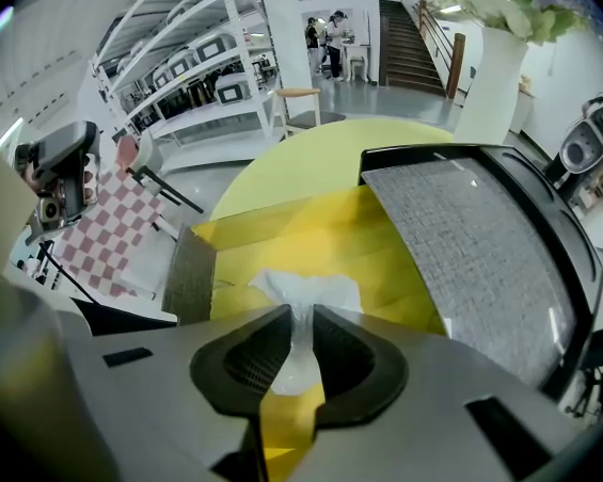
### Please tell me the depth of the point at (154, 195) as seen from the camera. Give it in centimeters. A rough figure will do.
It's 86 cm away.

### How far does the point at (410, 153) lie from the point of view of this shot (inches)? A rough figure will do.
The point at (410, 153) sits about 5 in away.

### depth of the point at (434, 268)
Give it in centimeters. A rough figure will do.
Maybe 8 cm.

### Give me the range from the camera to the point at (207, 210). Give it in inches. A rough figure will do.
It's 52 in away.

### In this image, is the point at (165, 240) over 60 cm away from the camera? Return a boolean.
True

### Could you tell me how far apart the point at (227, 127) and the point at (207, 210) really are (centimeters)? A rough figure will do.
My estimate is 147 cm.

